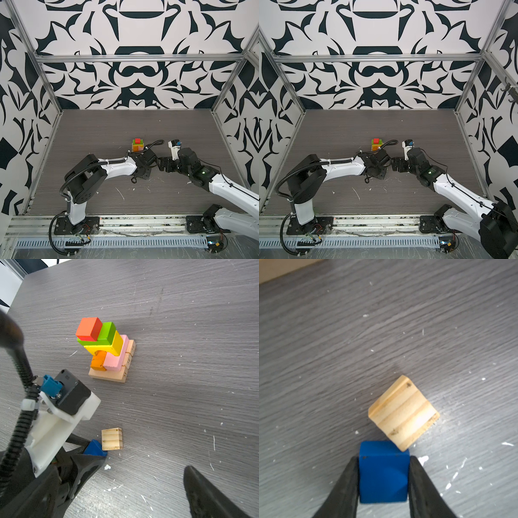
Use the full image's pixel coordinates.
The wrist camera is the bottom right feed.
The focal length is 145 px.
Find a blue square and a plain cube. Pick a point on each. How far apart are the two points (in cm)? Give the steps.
Blue square: at (383, 474), depth ≈ 8.2 cm
Plain cube: at (403, 413), depth ≈ 8.1 cm
Gap in the image plane ≈ 3.4 cm
Depth gap = 8.2 - 8.1 = 0.1 cm
Straight-line distance = sqrt(gap in the image plane^2 + depth gap^2) = sqrt(3.4^2 + 0.1^2) = 3.4 cm
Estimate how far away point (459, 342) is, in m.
0.094
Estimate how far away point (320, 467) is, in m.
0.096
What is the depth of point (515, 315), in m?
0.094
